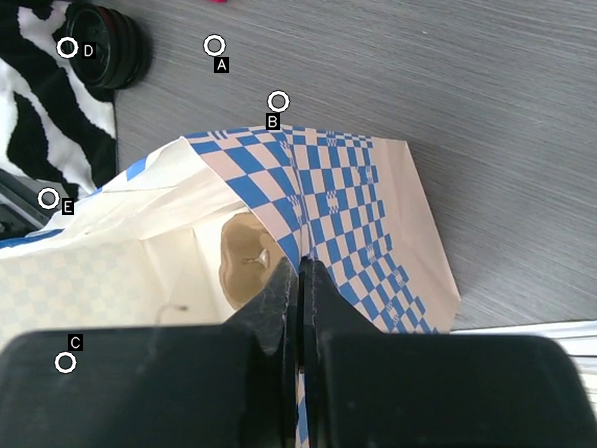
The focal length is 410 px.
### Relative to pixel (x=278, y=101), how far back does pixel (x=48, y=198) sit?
19.6 cm

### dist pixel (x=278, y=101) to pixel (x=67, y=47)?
27.8 cm

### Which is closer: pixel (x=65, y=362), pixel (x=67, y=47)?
pixel (x=65, y=362)

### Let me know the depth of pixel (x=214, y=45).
46.0 cm

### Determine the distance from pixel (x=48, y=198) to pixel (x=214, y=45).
36.7 cm

